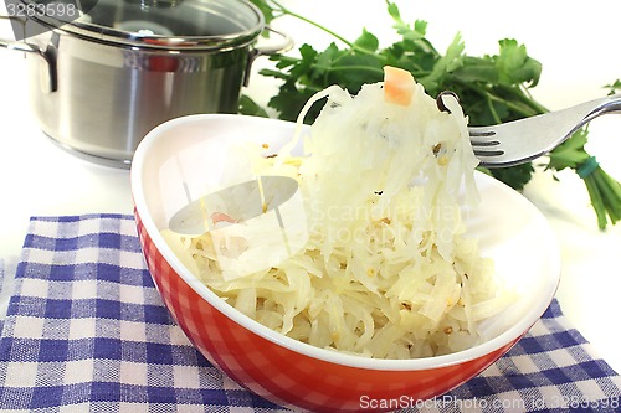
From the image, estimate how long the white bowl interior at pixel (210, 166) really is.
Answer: Approx. 20.0 cm
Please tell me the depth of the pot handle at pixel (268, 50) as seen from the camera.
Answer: Approx. 60.6 cm
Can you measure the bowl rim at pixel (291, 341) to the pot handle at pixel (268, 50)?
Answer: Approx. 25.0 cm
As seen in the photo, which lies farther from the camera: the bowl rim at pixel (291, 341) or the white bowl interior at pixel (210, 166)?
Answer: The white bowl interior
